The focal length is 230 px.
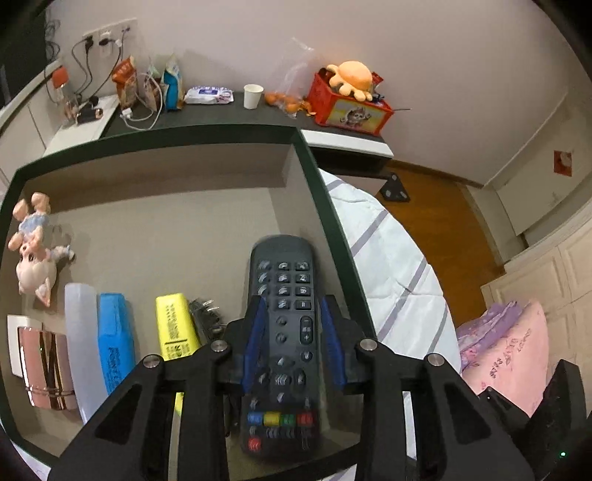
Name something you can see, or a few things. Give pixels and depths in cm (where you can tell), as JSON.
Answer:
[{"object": "black remote", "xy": [285, 333], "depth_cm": 13.0}, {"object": "blue marker", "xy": [113, 340], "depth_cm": 9.9}, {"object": "yellow marker", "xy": [174, 326], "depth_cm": 11.9}, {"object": "pink box", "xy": [48, 364]}, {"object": "clear tube", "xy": [81, 340]}]

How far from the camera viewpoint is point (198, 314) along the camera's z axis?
5.02 inches

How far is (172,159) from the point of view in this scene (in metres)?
0.156

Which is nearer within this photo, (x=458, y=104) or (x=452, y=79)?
(x=452, y=79)

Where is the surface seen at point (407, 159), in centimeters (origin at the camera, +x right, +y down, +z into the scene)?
(88.0, -63.5, 147.4)

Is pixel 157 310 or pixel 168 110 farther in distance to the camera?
pixel 168 110

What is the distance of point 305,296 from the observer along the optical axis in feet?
0.456

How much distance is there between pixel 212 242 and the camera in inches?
6.49

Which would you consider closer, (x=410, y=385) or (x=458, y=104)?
(x=410, y=385)

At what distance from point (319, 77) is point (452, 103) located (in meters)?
0.981

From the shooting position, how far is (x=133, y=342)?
0.375 feet

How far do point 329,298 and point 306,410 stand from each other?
7.3cm

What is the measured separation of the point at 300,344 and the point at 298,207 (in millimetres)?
100

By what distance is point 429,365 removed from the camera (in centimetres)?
6.4

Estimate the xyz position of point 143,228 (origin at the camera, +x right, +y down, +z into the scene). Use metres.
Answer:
(-0.116, -0.012, 0.153)

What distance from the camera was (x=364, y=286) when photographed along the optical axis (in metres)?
0.183

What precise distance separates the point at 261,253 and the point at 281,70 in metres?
0.897

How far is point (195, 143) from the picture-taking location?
0.504 feet
